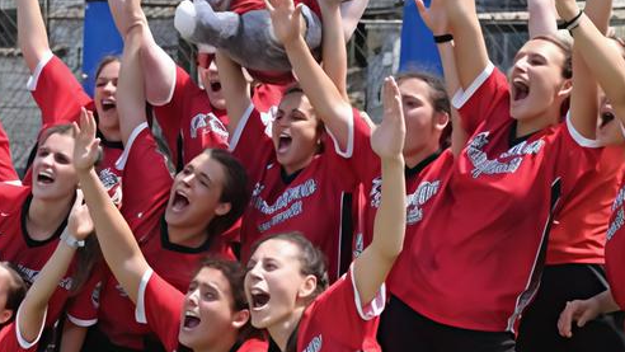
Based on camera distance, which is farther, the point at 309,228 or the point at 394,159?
the point at 309,228

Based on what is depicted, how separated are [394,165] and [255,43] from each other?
2118 millimetres

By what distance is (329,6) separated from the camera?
31.3 ft

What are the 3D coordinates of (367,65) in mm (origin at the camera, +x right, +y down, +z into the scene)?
(324, -648, 18019)

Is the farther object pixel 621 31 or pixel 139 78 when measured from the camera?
pixel 621 31

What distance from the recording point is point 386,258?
7658 millimetres

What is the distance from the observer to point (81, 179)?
28.4ft

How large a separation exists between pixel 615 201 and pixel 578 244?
3.21 ft

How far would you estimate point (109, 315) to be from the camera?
32.5 ft

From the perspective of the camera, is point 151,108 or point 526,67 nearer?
point 526,67

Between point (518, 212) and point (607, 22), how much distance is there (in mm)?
660

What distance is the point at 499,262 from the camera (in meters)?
8.50

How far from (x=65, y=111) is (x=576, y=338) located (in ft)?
6.59

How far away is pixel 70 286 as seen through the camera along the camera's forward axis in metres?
9.58

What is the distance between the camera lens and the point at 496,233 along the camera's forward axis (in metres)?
8.50

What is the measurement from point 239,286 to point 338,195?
0.99 metres

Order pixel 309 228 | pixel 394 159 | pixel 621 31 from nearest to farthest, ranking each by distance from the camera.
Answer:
pixel 394 159 → pixel 309 228 → pixel 621 31

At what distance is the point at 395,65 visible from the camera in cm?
1742

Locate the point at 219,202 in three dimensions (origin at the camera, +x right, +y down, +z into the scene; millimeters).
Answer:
(-281, 80, 9260)

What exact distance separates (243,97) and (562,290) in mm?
1199

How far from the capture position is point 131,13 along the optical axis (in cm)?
986

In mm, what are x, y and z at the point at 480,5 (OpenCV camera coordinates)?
(1330, -1345, 24282)

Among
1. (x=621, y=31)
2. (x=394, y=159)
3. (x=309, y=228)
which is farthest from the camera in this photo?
(x=621, y=31)
